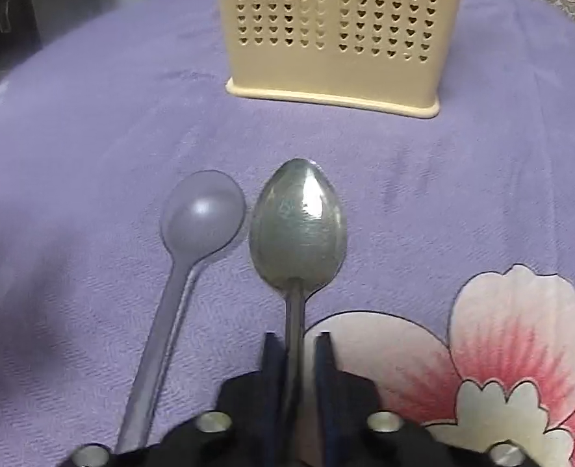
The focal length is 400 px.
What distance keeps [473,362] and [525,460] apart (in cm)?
6.3

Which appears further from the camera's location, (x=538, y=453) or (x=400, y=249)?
(x=400, y=249)

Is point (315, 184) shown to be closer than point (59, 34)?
Yes

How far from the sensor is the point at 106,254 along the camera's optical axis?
15.7 centimetres

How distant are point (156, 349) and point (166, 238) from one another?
50mm

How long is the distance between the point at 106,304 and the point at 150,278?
0.021 meters

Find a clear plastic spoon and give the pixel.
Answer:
(201,222)

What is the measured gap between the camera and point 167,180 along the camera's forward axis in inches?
7.32

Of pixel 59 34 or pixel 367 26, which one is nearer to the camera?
pixel 367 26

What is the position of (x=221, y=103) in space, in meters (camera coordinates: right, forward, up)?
(-0.040, 0.230, 0.078)

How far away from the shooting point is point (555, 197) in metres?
0.174

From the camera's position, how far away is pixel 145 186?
18.4 cm

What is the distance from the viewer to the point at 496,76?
26.0 centimetres

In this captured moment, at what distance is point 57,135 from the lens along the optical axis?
220 millimetres

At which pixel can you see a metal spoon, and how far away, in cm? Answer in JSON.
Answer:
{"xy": [299, 232], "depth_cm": 14.3}

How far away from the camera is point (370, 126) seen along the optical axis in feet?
0.692

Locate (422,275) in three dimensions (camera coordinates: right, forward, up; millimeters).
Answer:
(52, 146, -16)

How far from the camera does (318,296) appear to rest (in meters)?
0.142

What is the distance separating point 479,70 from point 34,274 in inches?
12.56
